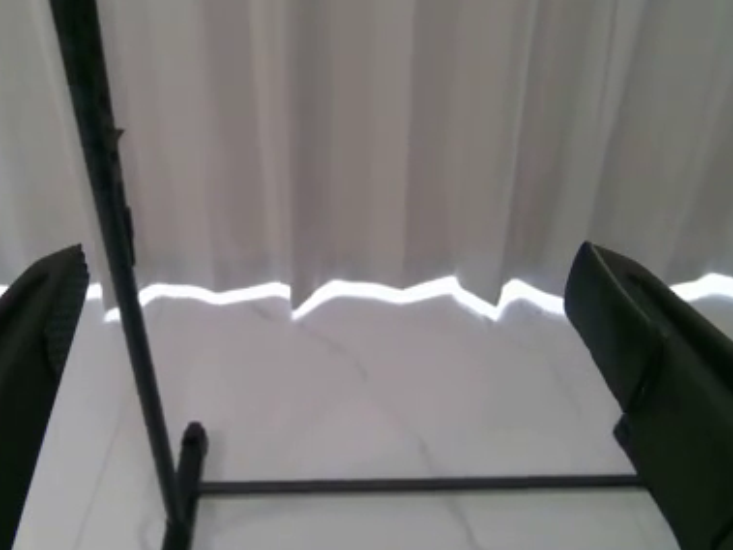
Tell me how far into the scene the spot at pixel [474, 153] sits, measured from the camera. Use a full sentence.
=> The distance from the camera to the spot at pixel [474, 153] is 51.0 in.
distance from camera to the spot at pixel [714, 374]? Use a full sentence.
=> The spot at pixel [714, 374] has a depth from the camera of 6.5 in.
Which is the far one, the spot at pixel [159, 62] or the spot at pixel [194, 279]? Use a full sentence.
=> Of the spot at pixel [159, 62] and the spot at pixel [194, 279], the one sitting further away is the spot at pixel [194, 279].
I'd like to know the distance between the spot at pixel [474, 153] and the spot at pixel [714, 374]. Use a full sentence.
=> The direct distance between the spot at pixel [474, 153] and the spot at pixel [714, 374] works out to 46.0 in.
How far does the spot at pixel [233, 82] sit from the spot at pixel [567, 409]? Use a full sentence.
=> The spot at pixel [567, 409] and the spot at pixel [233, 82] are 33.7 in apart.
What's the camera depth reading for the spot at pixel [233, 82]? Use a full sentence.
=> The image puts the spot at pixel [233, 82] at a depth of 46.5 in.
Measure the spot at pixel [422, 190] to the spot at pixel [194, 279], straight line. Use a full sentence.
=> The straight-line distance between the spot at pixel [422, 190] and the spot at pixel [194, 279] is 21.5 in.
From the camera, how far is the spot at pixel [567, 409]? Use a full sentence.
=> Along the camera's viewing axis, the spot at pixel [567, 409] is 45.7 in out.
